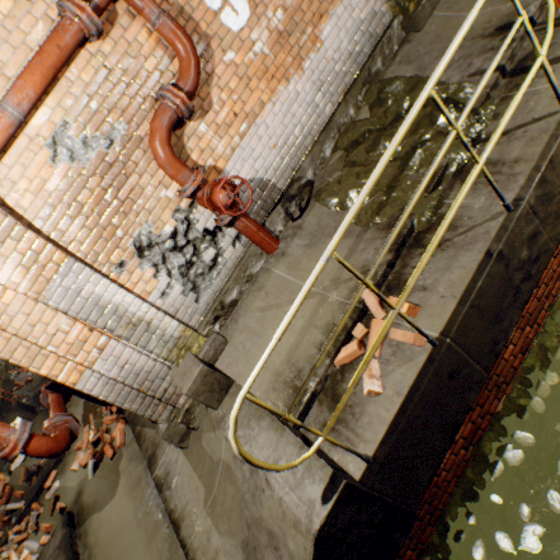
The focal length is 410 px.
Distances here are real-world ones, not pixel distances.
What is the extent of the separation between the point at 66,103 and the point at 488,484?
5231mm

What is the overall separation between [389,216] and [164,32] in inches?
108

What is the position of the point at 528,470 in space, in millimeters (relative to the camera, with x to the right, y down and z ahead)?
(2538, 1959, 4338)

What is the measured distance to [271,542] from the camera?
10.3 feet

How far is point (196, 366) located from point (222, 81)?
9.69 ft

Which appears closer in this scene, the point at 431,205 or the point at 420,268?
the point at 420,268

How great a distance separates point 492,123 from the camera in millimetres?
4048

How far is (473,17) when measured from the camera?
277 cm

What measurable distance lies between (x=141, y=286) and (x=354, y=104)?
333 cm

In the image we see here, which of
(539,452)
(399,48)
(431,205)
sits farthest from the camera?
(399,48)

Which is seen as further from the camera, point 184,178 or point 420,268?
point 184,178

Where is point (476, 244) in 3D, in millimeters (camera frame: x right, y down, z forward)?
(1583, -287, 3423)

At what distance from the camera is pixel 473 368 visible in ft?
11.1

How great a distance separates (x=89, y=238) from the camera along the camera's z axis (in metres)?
3.79

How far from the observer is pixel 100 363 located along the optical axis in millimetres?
3942

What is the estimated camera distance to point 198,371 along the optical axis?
3.98 meters

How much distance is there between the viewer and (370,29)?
5.09m

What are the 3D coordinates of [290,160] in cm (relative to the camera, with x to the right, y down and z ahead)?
(10, -140, 481)

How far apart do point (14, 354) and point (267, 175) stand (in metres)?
3.19

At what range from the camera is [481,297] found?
3.27m

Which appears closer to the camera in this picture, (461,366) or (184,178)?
(461,366)

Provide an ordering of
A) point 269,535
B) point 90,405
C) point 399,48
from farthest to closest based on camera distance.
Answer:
point 90,405 > point 399,48 > point 269,535

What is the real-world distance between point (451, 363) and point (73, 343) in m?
3.35
